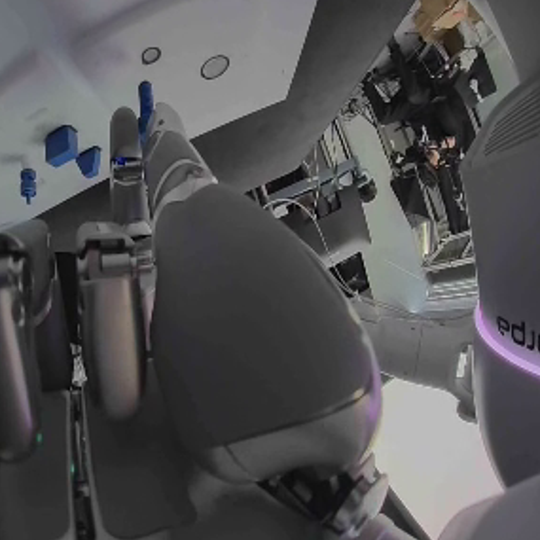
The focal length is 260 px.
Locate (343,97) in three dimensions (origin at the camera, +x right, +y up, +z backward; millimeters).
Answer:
(120, 199, -344)

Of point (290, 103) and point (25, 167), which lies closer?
point (25, 167)

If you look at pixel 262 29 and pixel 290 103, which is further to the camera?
pixel 290 103

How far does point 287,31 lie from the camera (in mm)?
154

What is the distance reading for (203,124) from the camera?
0.750 ft

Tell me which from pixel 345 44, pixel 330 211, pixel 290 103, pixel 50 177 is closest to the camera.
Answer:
pixel 50 177

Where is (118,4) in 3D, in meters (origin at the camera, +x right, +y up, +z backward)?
(-0.068, 0.099, -0.076)

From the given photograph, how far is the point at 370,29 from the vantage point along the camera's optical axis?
0.204 metres

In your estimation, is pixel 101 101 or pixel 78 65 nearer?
pixel 78 65

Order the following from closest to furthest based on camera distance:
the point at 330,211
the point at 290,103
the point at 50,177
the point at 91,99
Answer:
the point at 91,99
the point at 50,177
the point at 290,103
the point at 330,211

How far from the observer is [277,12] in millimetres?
132

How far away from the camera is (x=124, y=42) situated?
0.093 m

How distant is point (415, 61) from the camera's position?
205.6cm

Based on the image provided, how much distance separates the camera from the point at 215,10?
0.342ft

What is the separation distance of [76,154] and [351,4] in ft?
0.783

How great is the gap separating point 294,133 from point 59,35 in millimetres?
373

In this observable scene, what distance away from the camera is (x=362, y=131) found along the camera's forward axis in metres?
3.020

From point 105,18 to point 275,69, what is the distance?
15.4cm

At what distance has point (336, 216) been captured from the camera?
1.702 metres

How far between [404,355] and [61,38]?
1.831 feet

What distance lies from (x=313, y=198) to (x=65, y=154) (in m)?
1.648

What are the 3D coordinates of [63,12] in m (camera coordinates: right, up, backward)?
(-0.089, 0.089, -0.061)
